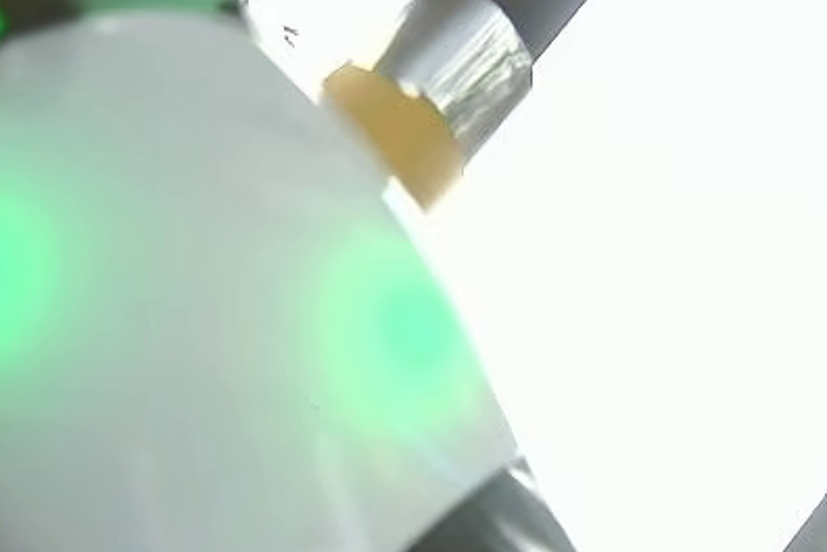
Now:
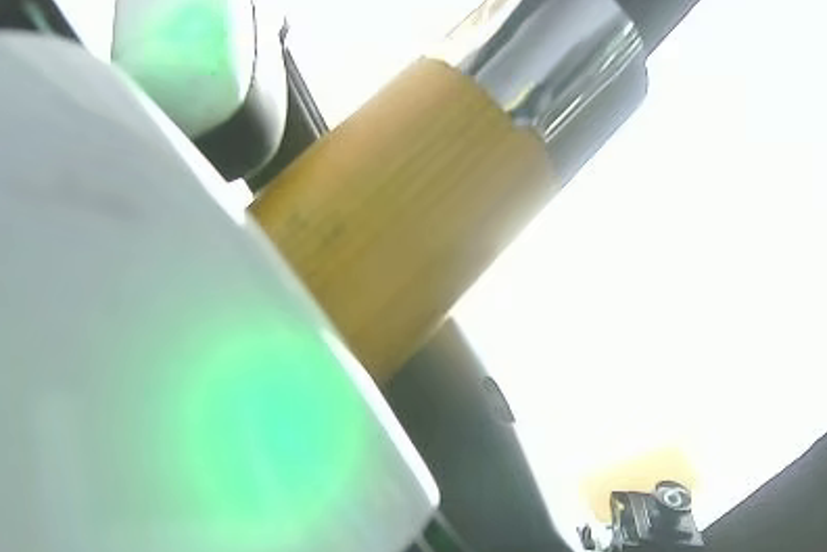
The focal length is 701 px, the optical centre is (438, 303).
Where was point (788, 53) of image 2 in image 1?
[791, 103]
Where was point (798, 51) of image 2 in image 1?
[799, 99]
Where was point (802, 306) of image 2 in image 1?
[810, 355]
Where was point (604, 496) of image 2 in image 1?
out of view
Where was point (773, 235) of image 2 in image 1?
[784, 290]
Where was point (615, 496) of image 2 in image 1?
out of view
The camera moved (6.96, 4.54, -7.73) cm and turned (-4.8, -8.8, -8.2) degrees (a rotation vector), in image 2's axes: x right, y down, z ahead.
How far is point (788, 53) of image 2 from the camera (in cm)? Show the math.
Same point in image 1: (791, 103)
Lens distortion: too large to triangulate
Depth by eye ≈ 46.4 cm
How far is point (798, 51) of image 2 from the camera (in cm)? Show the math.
Same point in image 1: (799, 99)
Lens distortion: too large to triangulate
Depth by eye ≈ 46.7 cm
